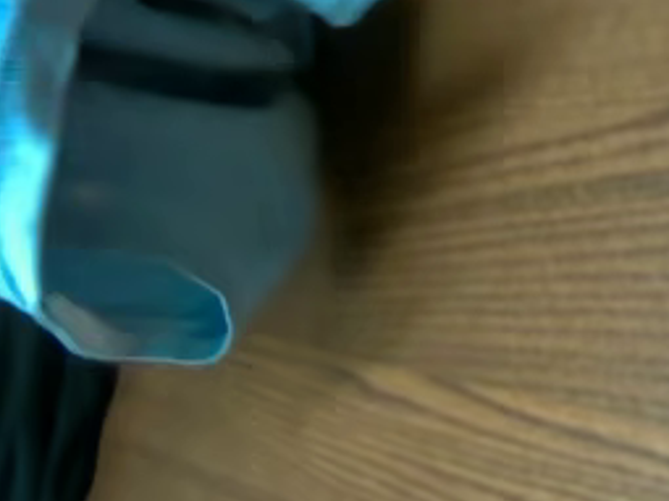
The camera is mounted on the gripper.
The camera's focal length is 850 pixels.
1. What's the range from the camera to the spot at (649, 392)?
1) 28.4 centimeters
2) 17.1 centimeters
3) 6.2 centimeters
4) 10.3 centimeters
1
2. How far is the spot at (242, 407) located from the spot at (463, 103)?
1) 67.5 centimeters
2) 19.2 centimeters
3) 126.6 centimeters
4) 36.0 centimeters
2
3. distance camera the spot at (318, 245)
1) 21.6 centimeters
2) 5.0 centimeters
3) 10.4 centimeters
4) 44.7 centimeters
4
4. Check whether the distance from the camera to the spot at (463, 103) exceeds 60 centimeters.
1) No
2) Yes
1
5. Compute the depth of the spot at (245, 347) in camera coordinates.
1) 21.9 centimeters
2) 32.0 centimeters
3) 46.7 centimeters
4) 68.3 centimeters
3
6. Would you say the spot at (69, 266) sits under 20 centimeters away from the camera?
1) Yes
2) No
2
